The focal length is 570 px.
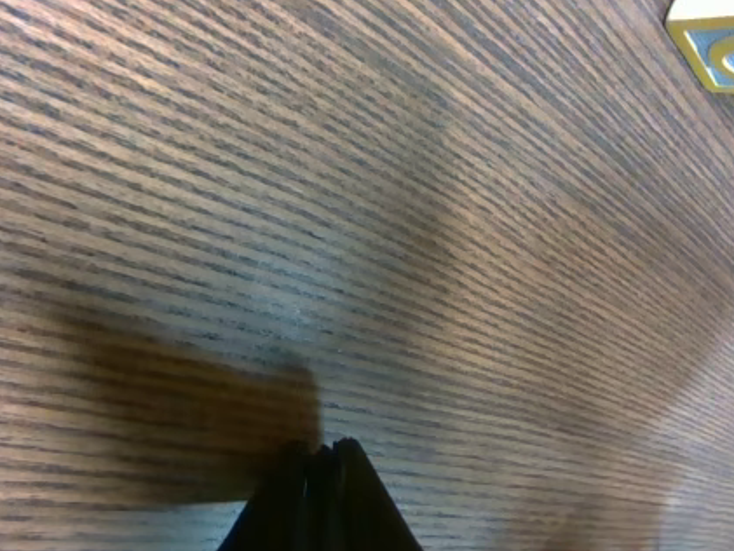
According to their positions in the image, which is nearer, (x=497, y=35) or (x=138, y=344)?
(x=138, y=344)

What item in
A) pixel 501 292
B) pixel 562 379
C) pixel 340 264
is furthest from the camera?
pixel 562 379

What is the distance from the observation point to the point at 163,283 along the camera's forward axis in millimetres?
74

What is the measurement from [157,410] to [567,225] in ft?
0.29

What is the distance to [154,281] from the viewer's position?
2.89 inches

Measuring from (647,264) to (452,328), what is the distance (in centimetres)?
6.7

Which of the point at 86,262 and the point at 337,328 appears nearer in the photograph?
the point at 86,262

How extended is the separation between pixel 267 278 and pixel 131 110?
3.0cm

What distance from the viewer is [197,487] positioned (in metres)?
0.09

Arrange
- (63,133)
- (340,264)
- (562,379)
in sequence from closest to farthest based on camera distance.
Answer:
1. (63,133)
2. (340,264)
3. (562,379)

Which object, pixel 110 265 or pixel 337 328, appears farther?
pixel 337 328

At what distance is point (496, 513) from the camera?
14.0cm

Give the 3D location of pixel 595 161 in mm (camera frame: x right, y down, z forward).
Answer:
(48, -24, 123)

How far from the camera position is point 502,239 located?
0.368 ft

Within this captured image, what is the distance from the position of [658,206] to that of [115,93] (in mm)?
127

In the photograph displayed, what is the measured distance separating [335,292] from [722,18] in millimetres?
93

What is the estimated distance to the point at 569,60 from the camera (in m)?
0.11

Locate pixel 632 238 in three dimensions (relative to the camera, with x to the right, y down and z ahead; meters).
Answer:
(0.063, -0.009, 0.140)

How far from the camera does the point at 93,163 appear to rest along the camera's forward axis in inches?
2.55

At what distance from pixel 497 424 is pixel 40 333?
0.10 m

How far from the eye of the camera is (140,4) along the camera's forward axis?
2.48 inches

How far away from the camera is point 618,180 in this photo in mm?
129

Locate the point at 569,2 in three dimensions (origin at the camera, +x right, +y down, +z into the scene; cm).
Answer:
(3.6, -5.0, 10.4)
